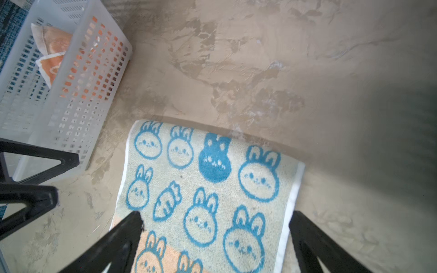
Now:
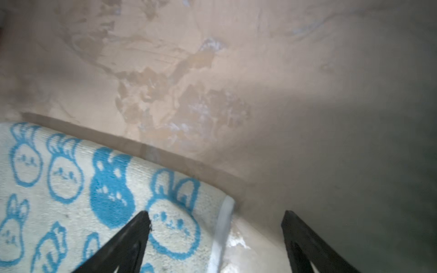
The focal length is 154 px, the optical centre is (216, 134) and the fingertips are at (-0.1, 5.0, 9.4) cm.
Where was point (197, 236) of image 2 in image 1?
[277, 188]
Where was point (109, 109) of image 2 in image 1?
[206, 105]
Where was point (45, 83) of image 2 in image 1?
[160, 91]
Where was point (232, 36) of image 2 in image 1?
[291, 59]
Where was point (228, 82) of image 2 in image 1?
[288, 85]
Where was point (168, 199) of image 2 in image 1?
[258, 162]
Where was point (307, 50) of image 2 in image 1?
[341, 65]
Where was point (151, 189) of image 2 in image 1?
[246, 156]
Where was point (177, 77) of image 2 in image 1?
[253, 84]
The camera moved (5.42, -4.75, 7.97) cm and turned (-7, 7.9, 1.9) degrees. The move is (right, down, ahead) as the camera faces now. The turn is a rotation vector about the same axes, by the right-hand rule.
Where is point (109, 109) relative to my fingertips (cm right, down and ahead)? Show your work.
Same point in image 1: (206, 105)
Lens distortion: small
Corrected for the turn = (206, 105) rotated by (7, -7.9, -1.9) degrees = (182, 85)
Shift in x = 182 − 109 = 73 px
Pixels from centre = 182 − 216 = -34 px
Depth = (focal length × move right − pixels from centre × move ahead) ÷ shift = (154 × 5.42 − (-34) × 7.97) ÷ 73 = (834.68 − (-270.98)) ÷ 73 = 1105.66 ÷ 73 = 15.1 cm
Right of the camera ≈ -10.4 cm
Down from the camera ≈ -2.3 cm
Offset = (right, down, depth) − fingertips = (-10.4, -2.3, 15.1) − (-0.1, 5.0, 9.4) = (-10.3, -7.3, 5.7) cm
Between the fingers? no
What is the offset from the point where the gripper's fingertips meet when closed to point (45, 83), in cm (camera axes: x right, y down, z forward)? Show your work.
Same point in image 1: (160, 91)
Lens distortion: small
Corrected for the turn = (160, 91) rotated by (7, -7.9, -1.9) degrees = (129, 69)
Shift in x = 129 − 45 = 84 px
Pixels from centre = 129 − 216 = -87 px
Depth = (focal length × move right − pixels from centre × move ahead) ÷ shift = (154 × 5.42 − (-87) × 7.97) ÷ 84 = (834.68 − (-693.39)) ÷ 84 = 1528.07 ÷ 84 = 18.2 cm
Right of the camera ≈ -20.2 cm
Down from the camera ≈ -5.7 cm
Offset = (right, down, depth) − fingertips = (-20.2, -5.7, 18.2) − (-0.1, 5.0, 9.4) = (-20.1, -10.7, 8.8) cm
Between the fingers? no
